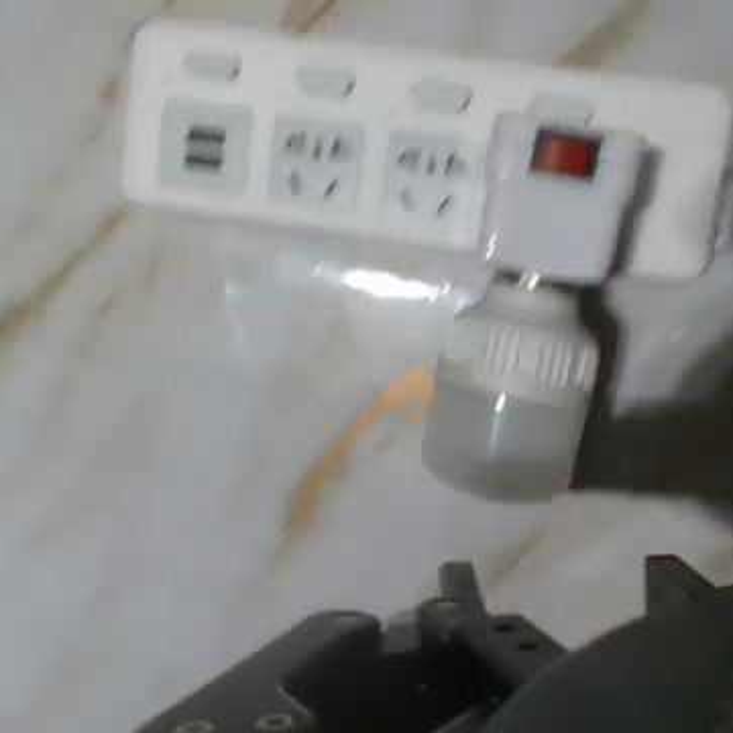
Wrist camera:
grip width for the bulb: 0.05 meters
